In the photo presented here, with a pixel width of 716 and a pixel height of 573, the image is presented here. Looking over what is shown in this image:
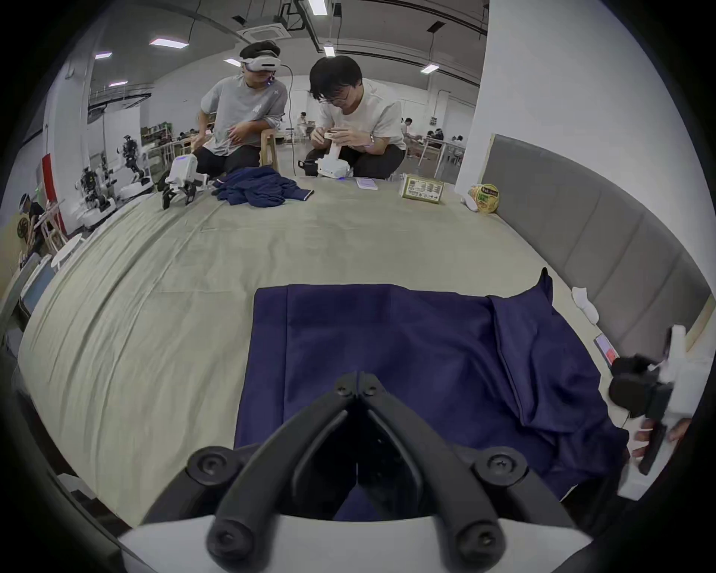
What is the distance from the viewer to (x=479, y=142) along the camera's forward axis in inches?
39.67

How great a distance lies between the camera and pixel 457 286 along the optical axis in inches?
14.72

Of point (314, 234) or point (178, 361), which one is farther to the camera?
point (314, 234)

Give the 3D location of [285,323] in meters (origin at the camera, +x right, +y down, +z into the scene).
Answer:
(-0.093, 0.046, 0.259)

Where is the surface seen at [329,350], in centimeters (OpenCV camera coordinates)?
(-3.5, 7.5, 24.3)

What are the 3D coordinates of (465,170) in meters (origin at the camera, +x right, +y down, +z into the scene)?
(0.748, -0.814, 1.210)

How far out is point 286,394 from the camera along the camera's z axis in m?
0.199

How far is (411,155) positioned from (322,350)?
7256mm

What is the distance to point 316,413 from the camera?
0.079 m

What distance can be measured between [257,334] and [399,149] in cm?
121.6

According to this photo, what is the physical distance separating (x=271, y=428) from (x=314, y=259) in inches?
11.21

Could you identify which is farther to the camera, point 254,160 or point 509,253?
point 254,160

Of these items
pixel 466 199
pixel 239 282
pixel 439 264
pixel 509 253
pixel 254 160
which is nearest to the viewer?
pixel 239 282

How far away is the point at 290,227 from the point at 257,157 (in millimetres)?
975

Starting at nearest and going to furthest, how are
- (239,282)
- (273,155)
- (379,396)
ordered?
(379,396) < (239,282) < (273,155)

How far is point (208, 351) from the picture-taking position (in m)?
0.220

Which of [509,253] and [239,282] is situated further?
[509,253]

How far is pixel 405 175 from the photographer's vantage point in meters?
0.688

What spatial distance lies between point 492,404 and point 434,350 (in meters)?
0.109

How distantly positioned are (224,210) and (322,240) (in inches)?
13.69

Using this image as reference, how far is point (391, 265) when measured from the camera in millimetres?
395

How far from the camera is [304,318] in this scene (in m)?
0.267

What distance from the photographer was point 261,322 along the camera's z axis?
0.831ft
